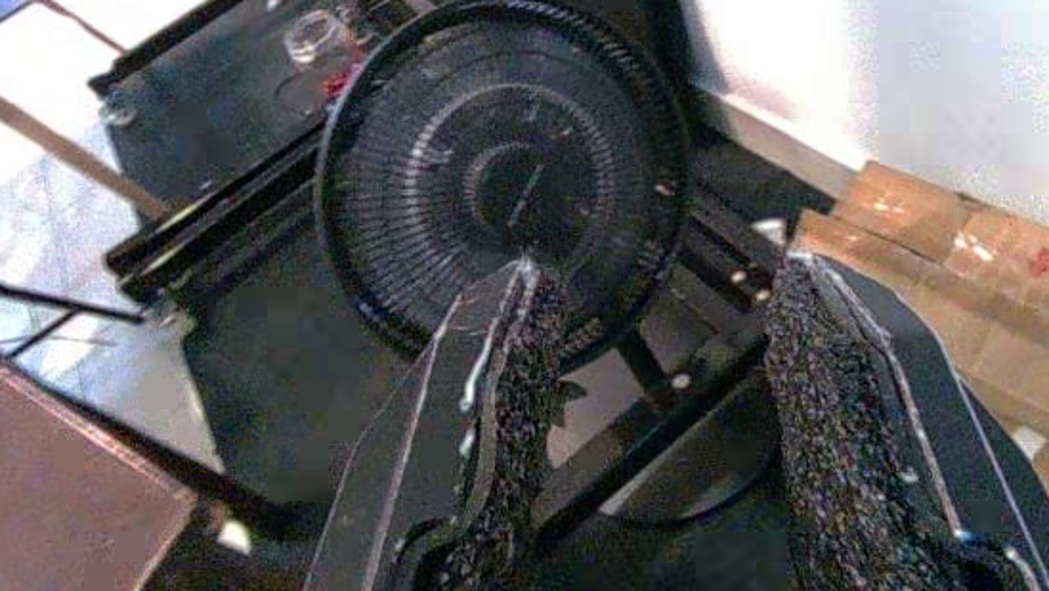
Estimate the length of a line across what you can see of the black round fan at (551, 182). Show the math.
Real size ≈ 32.9 cm
Edge pixels: (319, 160), (684, 195)
Size in pixels = √((684 − 319)² + (195 − 160)²) = 367 px
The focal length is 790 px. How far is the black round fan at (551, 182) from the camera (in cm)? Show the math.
Distance = focal length × real size / size in pixels = 790 × 32.9 / 367 = 70.8 cm
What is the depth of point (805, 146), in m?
1.068
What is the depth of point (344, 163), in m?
0.614
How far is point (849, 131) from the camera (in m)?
0.986
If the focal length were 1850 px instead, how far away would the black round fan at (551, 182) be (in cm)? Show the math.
Distance = focal length × real size / size in pixels = 1850 × 32.9 / 367 = 165.8 cm
